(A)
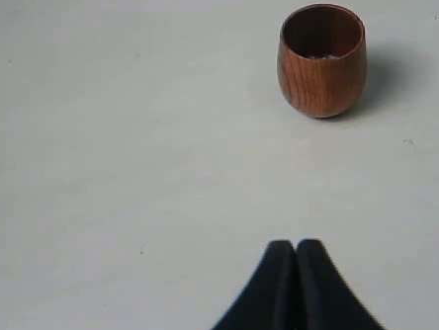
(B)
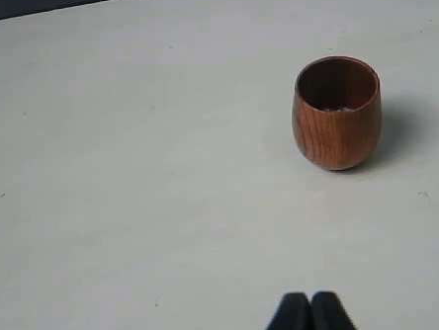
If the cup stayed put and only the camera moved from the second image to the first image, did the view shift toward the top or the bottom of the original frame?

the bottom

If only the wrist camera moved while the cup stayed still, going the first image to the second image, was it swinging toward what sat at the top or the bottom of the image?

the top

